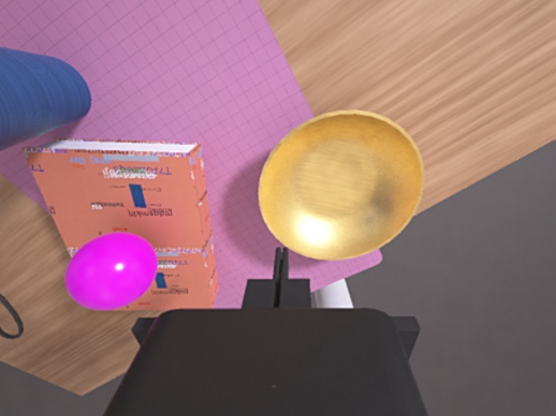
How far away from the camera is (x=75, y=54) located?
0.206 m

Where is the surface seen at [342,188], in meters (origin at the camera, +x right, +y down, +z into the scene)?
(0.072, -0.024, 0.260)

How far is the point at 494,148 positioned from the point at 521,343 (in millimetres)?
2436

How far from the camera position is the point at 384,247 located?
1.303 meters

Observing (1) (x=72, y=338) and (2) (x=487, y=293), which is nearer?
(1) (x=72, y=338)

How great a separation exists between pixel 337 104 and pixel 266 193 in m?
0.109

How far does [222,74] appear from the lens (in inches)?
8.27

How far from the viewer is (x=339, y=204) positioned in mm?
271

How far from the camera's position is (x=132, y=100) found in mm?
223

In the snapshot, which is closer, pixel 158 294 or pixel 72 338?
pixel 158 294

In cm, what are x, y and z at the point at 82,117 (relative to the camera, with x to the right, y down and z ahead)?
(-17.7, -8.5, 22.8)

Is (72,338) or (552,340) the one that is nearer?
(72,338)

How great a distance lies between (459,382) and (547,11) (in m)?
2.751

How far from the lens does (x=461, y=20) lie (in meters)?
0.185

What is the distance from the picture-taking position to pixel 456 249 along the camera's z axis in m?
1.307

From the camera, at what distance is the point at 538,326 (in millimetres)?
1654

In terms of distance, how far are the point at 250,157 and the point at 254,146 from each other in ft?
0.040
